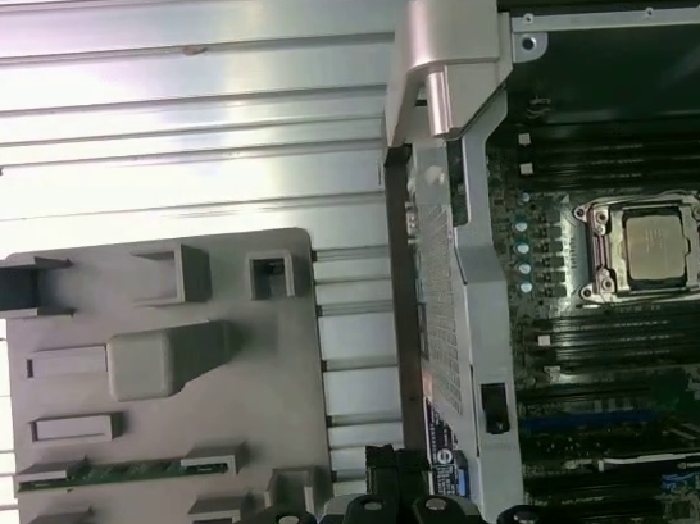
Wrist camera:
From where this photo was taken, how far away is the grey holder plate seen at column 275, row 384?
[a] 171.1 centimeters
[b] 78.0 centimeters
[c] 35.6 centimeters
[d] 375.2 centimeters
[c]
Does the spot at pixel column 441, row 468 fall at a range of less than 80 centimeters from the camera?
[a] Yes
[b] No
[a]
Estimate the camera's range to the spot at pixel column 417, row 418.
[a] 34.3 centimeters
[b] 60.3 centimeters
[a]
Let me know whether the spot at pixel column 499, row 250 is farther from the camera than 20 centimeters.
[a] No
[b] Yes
[b]
